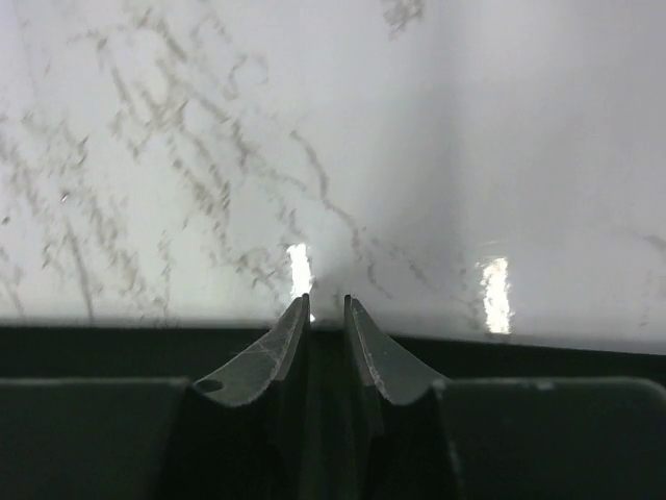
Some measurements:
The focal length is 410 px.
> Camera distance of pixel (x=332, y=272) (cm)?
15.2 centimetres
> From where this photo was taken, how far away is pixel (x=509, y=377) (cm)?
14.1 centimetres
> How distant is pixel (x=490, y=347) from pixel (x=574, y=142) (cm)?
7.2 centimetres
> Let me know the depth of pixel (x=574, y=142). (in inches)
4.9 inches
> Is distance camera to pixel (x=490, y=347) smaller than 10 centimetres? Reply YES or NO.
NO
